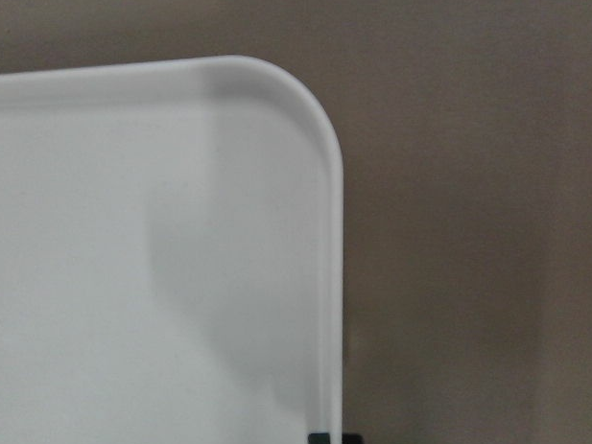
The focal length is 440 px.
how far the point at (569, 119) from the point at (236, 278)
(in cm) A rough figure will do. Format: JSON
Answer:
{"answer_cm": 13}
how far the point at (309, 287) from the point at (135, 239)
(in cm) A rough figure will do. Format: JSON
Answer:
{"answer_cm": 7}
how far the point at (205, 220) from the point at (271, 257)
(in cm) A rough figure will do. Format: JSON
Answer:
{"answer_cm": 3}
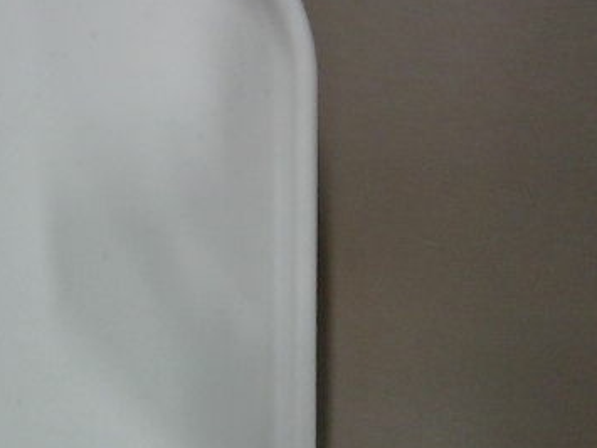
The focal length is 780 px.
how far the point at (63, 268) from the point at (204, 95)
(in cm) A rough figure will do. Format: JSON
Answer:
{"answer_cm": 5}
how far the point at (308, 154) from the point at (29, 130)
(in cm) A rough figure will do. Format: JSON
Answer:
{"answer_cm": 7}
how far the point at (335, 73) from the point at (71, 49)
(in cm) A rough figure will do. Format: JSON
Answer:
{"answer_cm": 6}
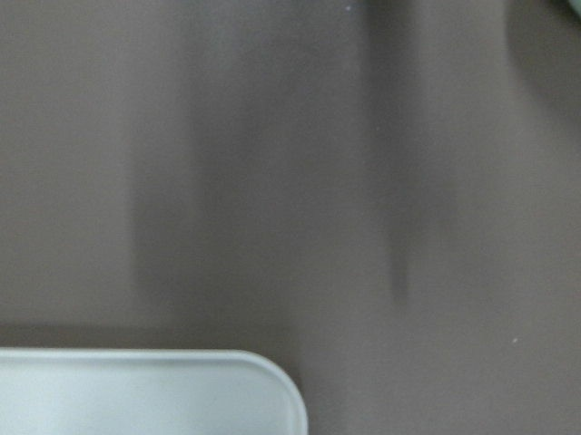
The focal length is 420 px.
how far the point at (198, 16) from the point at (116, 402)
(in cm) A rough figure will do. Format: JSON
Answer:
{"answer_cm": 20}
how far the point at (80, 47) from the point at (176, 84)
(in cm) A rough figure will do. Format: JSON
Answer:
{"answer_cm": 5}
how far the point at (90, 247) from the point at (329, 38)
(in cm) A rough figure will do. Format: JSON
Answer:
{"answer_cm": 16}
